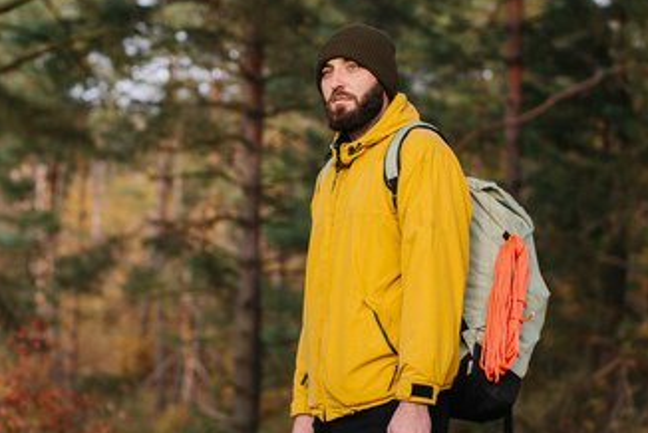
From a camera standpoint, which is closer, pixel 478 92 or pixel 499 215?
pixel 499 215

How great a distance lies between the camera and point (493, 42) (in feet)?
55.4

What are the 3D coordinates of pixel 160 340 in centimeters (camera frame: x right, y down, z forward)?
(-439, 332, 3238)

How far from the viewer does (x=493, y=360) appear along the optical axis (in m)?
3.59

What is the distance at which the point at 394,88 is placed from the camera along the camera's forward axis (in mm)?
3854

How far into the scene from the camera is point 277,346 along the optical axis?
21.7 meters

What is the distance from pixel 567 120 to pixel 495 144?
1219 mm

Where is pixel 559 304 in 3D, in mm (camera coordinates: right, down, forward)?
(2978, 1118, 15480)

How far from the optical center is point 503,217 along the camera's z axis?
379cm

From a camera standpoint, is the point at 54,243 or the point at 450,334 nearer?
the point at 450,334

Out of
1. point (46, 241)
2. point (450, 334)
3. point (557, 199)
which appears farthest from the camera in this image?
point (46, 241)

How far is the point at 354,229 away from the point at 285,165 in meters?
17.3

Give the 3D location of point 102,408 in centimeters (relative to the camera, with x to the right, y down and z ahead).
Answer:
(-191, 165, 1044)

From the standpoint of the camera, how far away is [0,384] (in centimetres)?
950

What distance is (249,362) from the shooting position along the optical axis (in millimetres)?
15823

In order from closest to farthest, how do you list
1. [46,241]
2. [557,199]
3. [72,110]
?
[72,110], [557,199], [46,241]

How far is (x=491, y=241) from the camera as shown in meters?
3.73

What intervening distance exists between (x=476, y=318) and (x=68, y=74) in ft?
31.6

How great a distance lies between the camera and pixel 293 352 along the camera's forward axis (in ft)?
63.0

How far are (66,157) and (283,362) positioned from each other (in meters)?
6.09

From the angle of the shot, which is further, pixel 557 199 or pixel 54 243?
pixel 54 243

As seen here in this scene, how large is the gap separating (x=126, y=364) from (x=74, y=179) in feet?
19.3

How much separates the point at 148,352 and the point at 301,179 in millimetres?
20898
